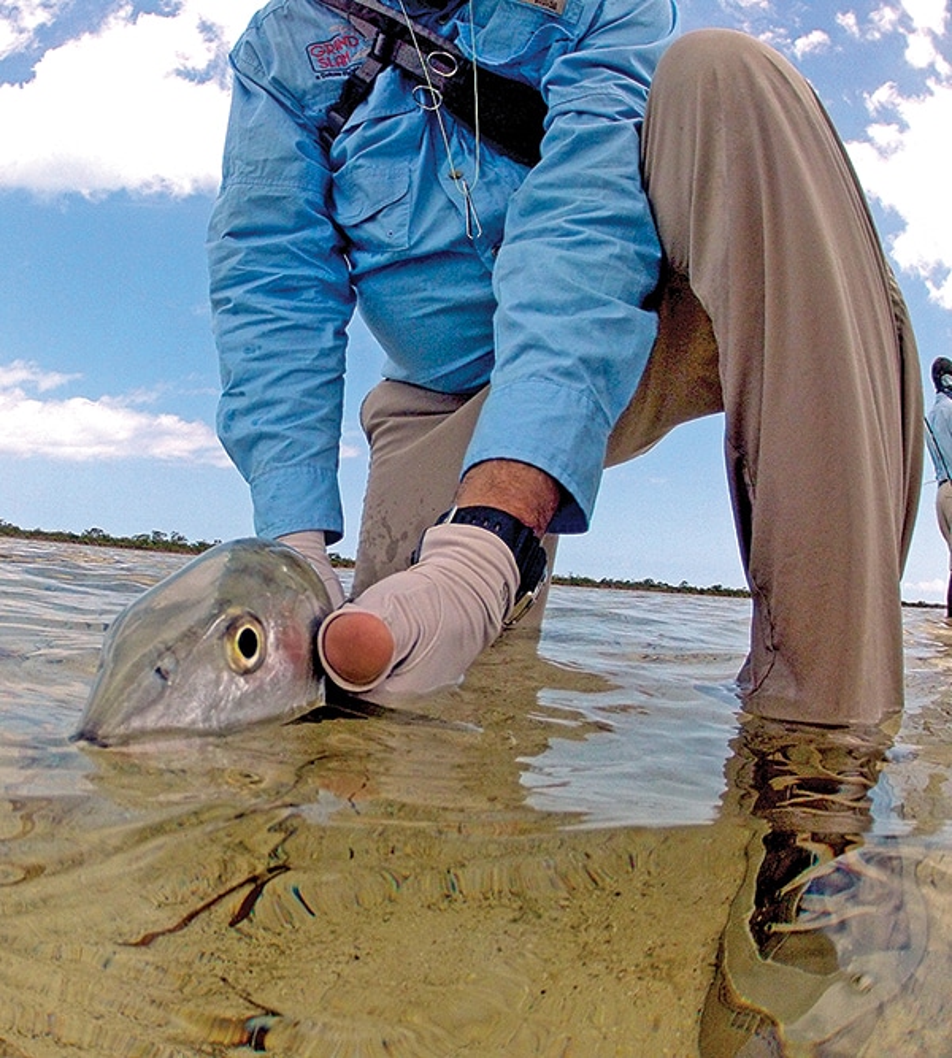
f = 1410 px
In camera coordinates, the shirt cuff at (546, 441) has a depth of 95.0 cm.
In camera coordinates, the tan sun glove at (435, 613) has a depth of 84.7 cm.
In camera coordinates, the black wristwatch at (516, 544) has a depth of 91.4 cm.
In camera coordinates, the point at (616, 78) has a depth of 113.7 cm.
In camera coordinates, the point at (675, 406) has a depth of 124.9 cm.
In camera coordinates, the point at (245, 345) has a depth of 127.3 cm.
